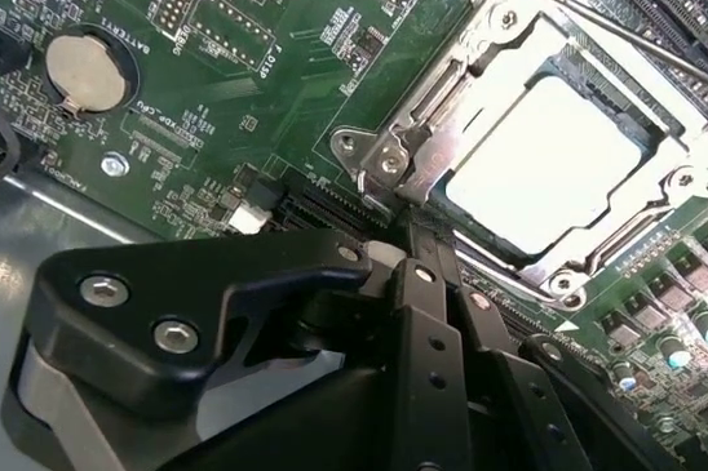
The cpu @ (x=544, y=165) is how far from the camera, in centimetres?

roughly 14.2 centimetres

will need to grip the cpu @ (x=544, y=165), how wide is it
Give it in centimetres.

roughly 4.4 centimetres

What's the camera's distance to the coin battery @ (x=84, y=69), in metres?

roughly 0.132 metres

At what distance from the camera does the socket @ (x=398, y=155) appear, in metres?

roughly 0.143 metres

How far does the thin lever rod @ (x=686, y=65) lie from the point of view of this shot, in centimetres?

roughly 13.2 centimetres

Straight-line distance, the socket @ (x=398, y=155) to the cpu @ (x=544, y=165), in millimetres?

roughly 41 millimetres

